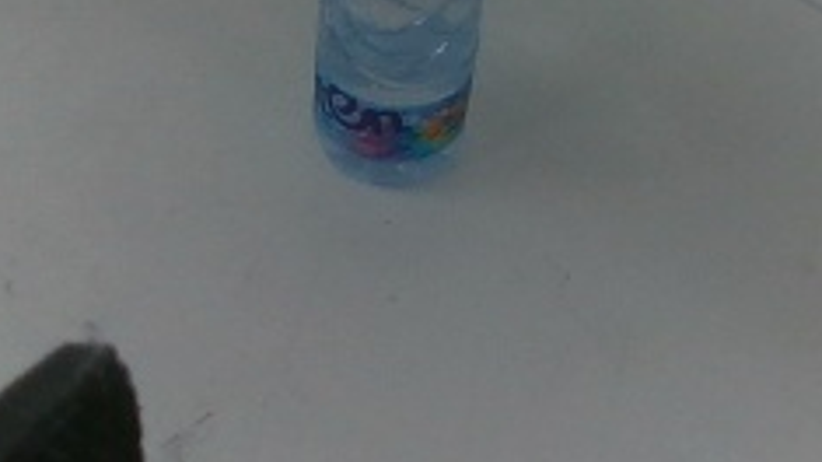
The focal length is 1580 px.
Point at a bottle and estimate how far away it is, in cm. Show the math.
Pixel: (397, 5)
Endpoints: (324, 2), (477, 18)
Apparent span = √((477 - 324)² + (18 - 2)²) = 154 px
Real span ≈ 5.8 cm
Depth = focal length · real span / apparent span = 1580 · 5.8 / 154 = 59.5 cm
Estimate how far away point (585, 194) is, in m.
0.70
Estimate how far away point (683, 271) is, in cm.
68.2
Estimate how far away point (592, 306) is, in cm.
66.3
